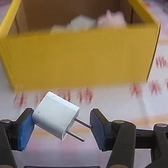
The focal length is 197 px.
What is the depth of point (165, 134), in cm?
7.2
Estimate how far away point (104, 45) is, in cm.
26.8
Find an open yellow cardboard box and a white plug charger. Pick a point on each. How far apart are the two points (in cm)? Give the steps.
Open yellow cardboard box: at (81, 60), depth ≈ 28.6 cm
White plug charger: at (56, 115), depth ≈ 13.0 cm
Gap in the image plane ≈ 5.4 cm
Depth gap = 28.6 - 13.0 = 15.6 cm
Total distance = √(gap in the image plane² + depth gap²) = √(5.4² + 15.6²) = 16.5 cm
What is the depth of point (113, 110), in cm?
29.2
